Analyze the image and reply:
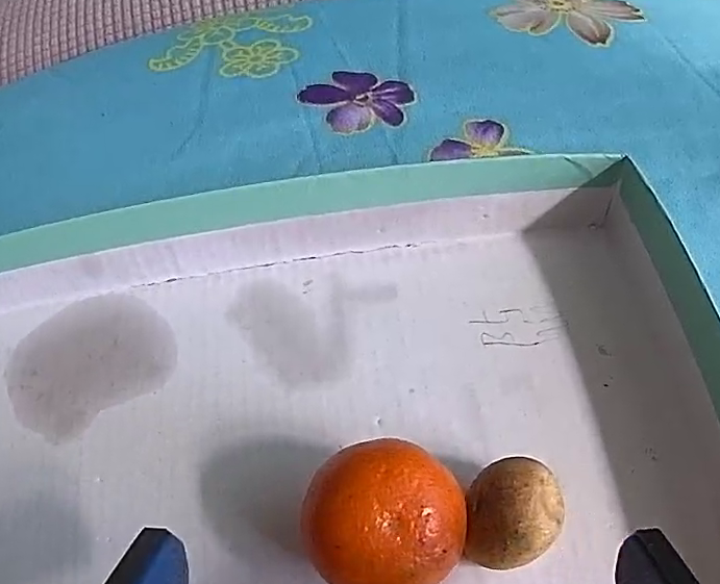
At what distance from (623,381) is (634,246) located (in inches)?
1.72

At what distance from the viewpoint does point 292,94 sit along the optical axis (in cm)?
26.3

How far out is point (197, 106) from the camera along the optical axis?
0.866ft

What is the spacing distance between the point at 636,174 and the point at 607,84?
10.1cm

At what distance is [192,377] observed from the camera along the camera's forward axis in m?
0.178

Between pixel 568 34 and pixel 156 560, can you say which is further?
pixel 568 34

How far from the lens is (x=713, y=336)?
0.146 metres

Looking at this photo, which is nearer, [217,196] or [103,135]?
[217,196]

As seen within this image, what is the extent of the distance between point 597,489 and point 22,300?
188 millimetres

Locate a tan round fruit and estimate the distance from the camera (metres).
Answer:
(515, 512), 0.128 metres

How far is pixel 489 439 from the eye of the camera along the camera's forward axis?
16.0cm

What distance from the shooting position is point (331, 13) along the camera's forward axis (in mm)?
307

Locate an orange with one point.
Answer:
(382,521)

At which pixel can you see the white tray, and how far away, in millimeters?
(216, 242), 193 millimeters

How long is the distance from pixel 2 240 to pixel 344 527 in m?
0.141

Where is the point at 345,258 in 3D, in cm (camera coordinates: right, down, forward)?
(-0.5, -1.0, 20.0)

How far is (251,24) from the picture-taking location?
307 millimetres

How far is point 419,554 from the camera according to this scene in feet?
0.391

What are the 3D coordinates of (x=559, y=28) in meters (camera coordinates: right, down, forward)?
(0.096, -0.133, 0.287)

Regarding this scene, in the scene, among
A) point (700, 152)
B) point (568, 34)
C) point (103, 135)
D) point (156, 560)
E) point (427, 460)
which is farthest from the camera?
point (568, 34)
